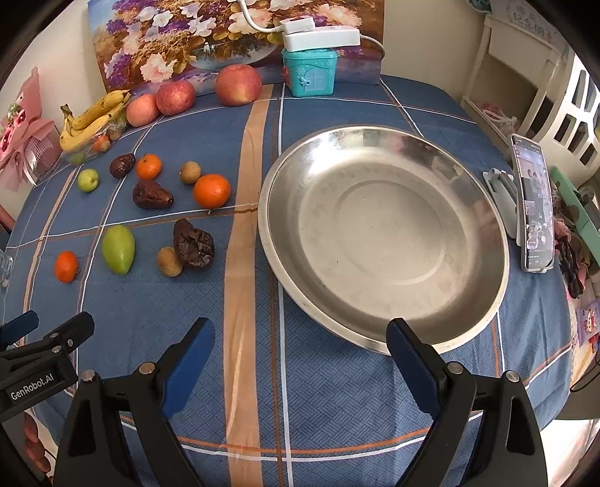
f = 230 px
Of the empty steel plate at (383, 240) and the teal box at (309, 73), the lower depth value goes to the empty steel plate.
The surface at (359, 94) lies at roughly 317 millimetres from the camera.
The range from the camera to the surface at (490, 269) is 156 millimetres.
